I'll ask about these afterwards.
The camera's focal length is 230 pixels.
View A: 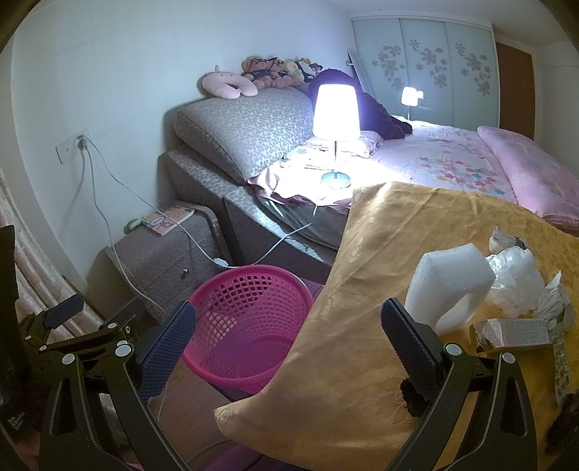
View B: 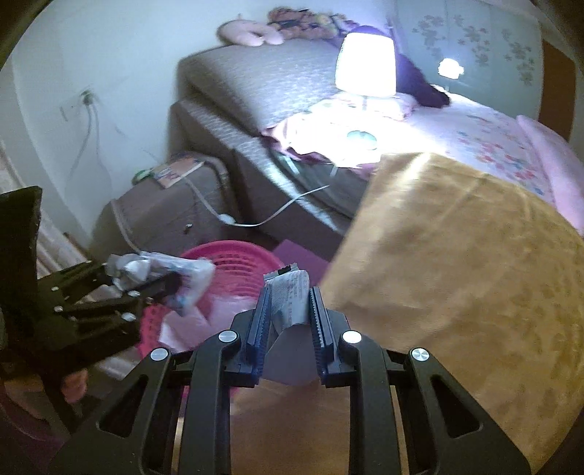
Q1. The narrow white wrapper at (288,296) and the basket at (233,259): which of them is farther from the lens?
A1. basket

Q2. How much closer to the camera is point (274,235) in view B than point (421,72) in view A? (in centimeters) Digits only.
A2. 132.3

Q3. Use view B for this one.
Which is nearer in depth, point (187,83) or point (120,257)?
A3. point (120,257)

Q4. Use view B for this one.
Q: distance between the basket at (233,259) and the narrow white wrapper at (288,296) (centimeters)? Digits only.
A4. 20.9

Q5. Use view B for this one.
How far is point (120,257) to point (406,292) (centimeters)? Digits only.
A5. 24.7

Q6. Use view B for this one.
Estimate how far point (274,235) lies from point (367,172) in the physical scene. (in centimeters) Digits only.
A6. 50.3

